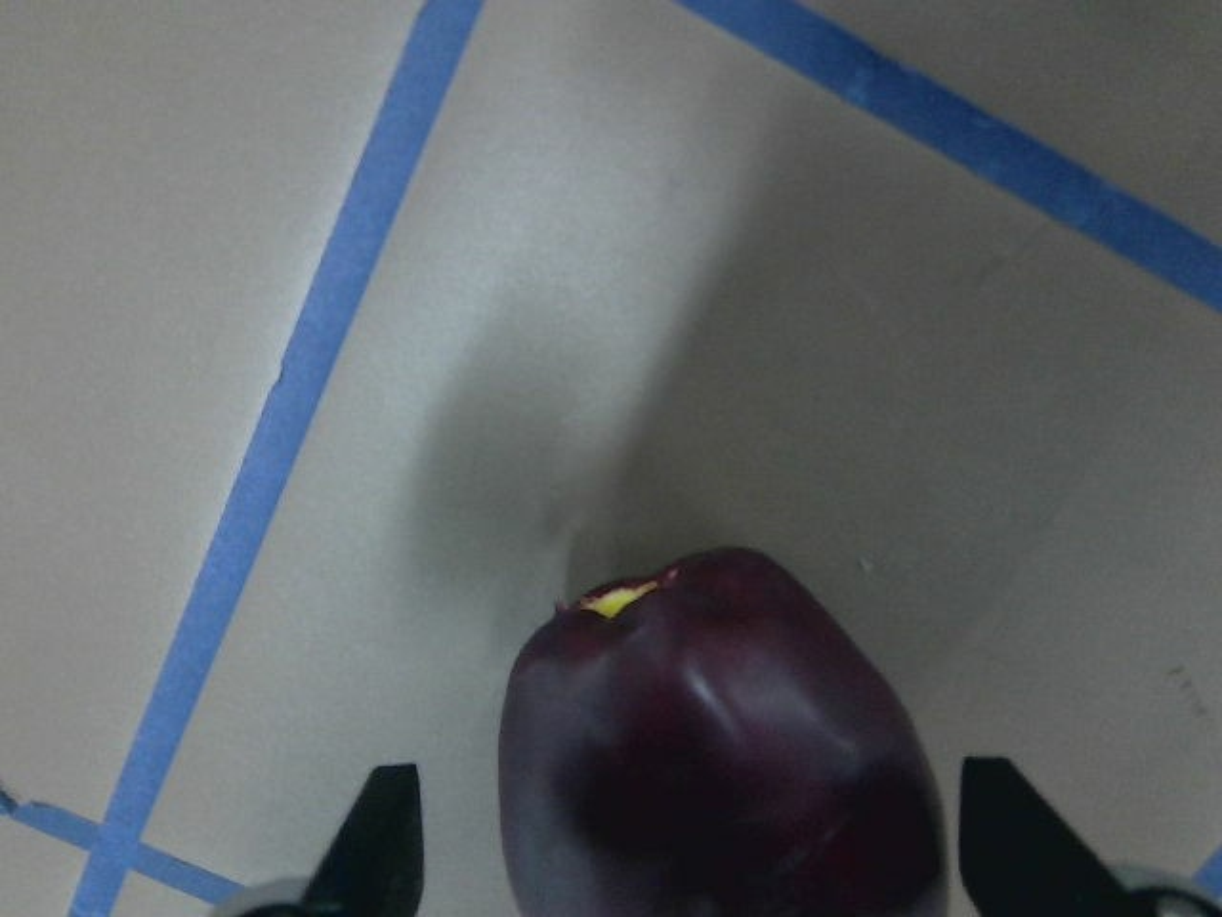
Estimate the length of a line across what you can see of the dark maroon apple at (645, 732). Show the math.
Real size ≈ 8.2 cm
Endpoints: (501, 732), (913, 732)
Apparent size = 913 - 501 = 412 px
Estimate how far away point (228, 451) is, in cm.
18.5
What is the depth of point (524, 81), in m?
0.159
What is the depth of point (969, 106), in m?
0.158
